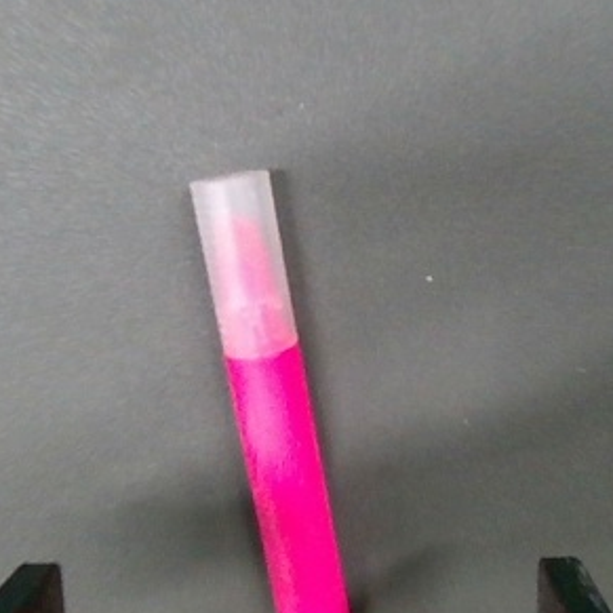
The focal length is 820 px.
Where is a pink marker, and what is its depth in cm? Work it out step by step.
Position in the image: (274, 487)
Edges: (248, 475), (320, 461)
Apparent size = √((320 − 248)² + (475 − 461)²) = 73 px
Physical size ≈ 1.5 cm
Depth = focal length × physical size / apparent size = 820 × 1.5 / 73 = 16.8 cm
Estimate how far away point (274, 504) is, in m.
0.171
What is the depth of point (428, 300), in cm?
17.3
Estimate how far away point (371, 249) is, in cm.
17.0
